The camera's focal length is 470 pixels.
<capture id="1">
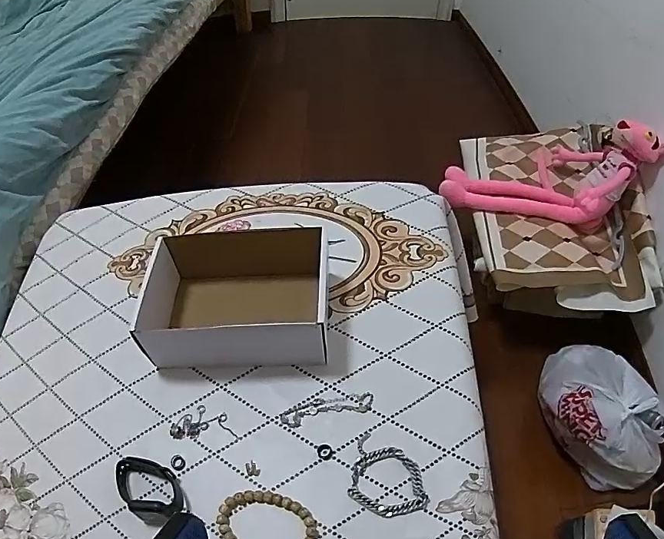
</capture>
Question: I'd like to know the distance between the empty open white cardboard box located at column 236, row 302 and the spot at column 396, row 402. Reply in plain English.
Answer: The segment joining the empty open white cardboard box located at column 236, row 302 and the spot at column 396, row 402 has a length of 20.3 cm.

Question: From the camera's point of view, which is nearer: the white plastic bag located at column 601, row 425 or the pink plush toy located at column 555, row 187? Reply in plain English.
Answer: Comparing how far the white plastic bag located at column 601, row 425 and the pink plush toy located at column 555, row 187 are from the camera, the nearer is the white plastic bag.

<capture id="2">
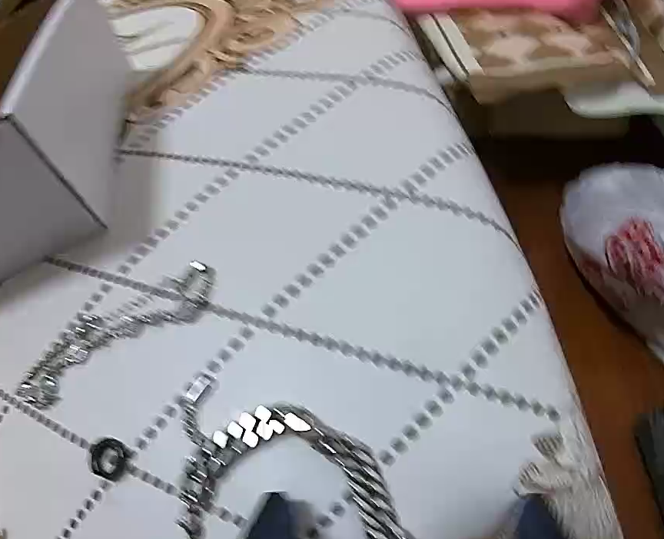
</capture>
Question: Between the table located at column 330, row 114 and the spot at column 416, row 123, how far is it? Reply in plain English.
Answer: As the crow flies, the spot at column 416, row 123 to the table located at column 330, row 114 is 3.5 cm.

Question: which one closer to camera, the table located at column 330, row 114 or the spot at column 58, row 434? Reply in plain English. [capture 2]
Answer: In the comparison between the table located at column 330, row 114 and the spot at column 58, row 434, the closer to the camera is the spot at column 58, row 434.

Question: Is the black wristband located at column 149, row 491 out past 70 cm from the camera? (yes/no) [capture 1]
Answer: no

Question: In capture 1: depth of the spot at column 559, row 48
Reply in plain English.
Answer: Judging by eye, the spot at column 559, row 48 is 118.2 cm from the camera.

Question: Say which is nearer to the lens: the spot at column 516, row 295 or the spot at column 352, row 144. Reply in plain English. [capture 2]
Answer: The spot at column 516, row 295 and the spot at column 352, row 144 differ in depth, and the closer of them is the spot at column 516, row 295.

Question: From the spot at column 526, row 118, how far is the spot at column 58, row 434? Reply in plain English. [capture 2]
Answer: Going straight from the spot at column 526, row 118 to the spot at column 58, row 434 covers 63.1 cm.

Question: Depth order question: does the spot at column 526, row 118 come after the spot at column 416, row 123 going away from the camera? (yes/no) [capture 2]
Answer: yes

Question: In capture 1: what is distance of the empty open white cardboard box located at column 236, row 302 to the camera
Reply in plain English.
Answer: Looking through the camera, the empty open white cardboard box located at column 236, row 302 is about 50.5 cm away.

